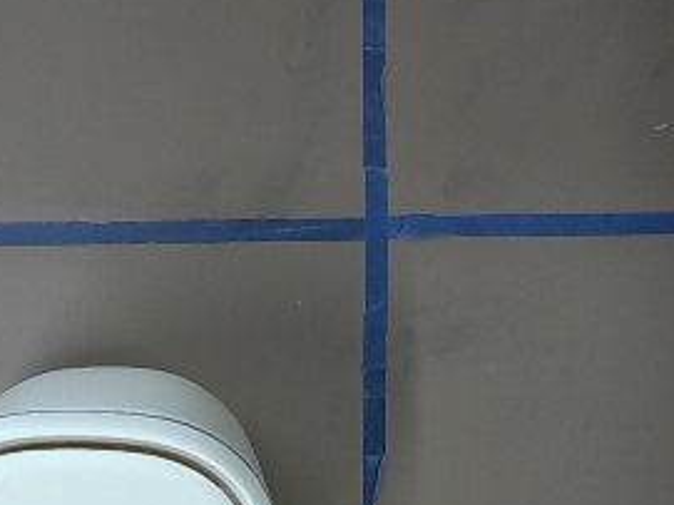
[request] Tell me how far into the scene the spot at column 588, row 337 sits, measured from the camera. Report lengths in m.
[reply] 0.513
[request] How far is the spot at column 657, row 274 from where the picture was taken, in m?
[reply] 0.513
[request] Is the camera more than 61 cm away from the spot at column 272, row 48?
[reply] No
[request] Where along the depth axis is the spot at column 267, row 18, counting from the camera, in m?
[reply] 0.484
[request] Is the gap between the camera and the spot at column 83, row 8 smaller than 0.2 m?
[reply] No
